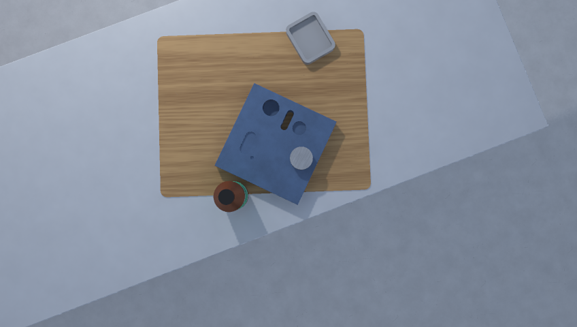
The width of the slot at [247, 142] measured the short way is 0.024 metres.
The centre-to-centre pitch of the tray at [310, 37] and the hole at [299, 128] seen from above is 0.203 metres.
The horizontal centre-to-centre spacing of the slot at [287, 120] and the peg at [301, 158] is 0.088 metres.
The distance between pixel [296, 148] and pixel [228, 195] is 0.183 metres.
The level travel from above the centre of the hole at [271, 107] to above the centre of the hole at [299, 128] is 0.075 metres.
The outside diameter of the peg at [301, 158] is 0.048 metres.
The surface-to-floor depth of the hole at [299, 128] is 0.006 metres.
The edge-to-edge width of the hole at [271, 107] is 0.036 metres.
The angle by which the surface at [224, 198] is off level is 0 degrees.
